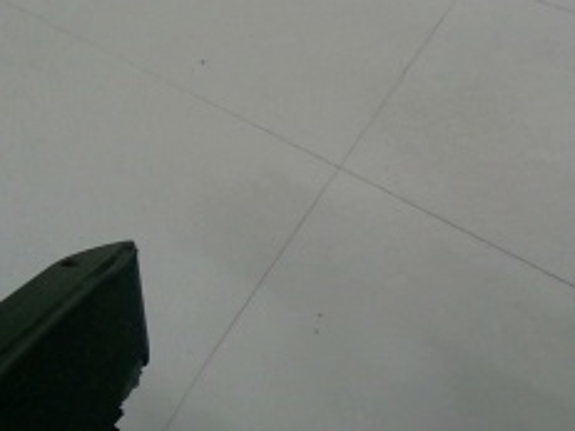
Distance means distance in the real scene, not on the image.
measured distance the spot at pixel (252, 163) to the spot at pixel (439, 290) = 8 cm
lens-to-spot at pixel (489, 120) distance = 18 cm
camera depth of the spot at pixel (138, 123) = 22 cm
dist the spot at pixel (314, 222) to the spot at pixel (397, 340) = 5 cm
Euclidean the spot at pixel (489, 120)–the spot at pixel (138, 123) = 13 cm
the spot at pixel (397, 340) depth = 16 cm
closer: the spot at pixel (252, 163) or the spot at pixel (439, 290) = The spot at pixel (439, 290)
